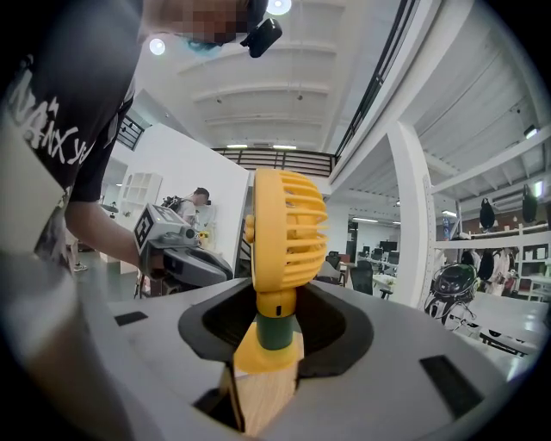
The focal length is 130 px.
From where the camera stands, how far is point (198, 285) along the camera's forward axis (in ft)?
0.495

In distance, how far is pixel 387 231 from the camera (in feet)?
16.677

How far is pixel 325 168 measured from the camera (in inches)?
139.45

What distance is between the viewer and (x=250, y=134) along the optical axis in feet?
19.935

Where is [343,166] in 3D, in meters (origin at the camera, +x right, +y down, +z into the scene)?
(1.393, -1.075, 2.439)

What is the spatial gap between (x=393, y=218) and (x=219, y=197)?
656.5cm

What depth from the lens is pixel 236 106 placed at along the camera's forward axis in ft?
14.058

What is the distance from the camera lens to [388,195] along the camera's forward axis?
308.7 centimetres

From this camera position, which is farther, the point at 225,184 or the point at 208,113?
the point at 208,113

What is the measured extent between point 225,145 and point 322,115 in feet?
18.854

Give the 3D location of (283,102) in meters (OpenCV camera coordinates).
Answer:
(0.283, -4.353, 3.968)

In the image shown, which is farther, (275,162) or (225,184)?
(275,162)

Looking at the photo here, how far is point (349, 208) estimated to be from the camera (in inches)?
172.65

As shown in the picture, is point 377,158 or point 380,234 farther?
point 380,234

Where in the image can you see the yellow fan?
(288,233)

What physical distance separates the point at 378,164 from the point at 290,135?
16.576ft

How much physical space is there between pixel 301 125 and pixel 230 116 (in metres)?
3.258

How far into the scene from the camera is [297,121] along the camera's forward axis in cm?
477.8
